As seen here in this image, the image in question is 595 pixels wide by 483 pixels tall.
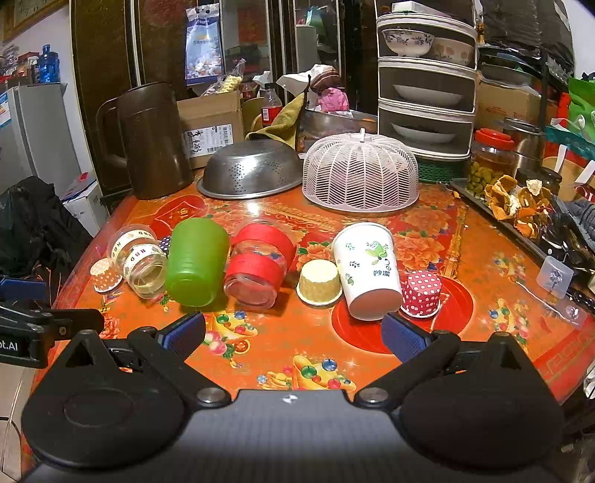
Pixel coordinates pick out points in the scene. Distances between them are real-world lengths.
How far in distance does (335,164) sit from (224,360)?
1.075 feet

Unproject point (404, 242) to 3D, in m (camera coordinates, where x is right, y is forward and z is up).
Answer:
(0.156, 0.371, 0.007)

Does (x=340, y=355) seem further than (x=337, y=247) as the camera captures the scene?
No

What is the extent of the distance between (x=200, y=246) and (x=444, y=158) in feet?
1.678

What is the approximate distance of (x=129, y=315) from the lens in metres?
0.283

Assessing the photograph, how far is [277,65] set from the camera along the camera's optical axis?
3.331 feet

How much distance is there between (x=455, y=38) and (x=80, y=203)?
1.444 meters

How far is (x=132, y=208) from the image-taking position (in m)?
0.534

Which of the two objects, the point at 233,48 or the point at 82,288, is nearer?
the point at 82,288

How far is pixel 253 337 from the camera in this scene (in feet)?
0.851

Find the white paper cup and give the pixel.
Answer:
(366,269)

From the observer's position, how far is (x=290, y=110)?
66.7 cm

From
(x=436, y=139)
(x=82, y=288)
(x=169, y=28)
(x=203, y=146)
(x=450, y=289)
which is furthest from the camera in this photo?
(x=169, y=28)

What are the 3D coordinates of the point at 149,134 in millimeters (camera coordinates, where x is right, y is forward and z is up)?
(-311, 503, 244)

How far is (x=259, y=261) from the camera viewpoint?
260mm

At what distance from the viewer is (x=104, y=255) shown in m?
0.390

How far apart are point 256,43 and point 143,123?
0.769 metres

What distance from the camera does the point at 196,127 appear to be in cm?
63.9
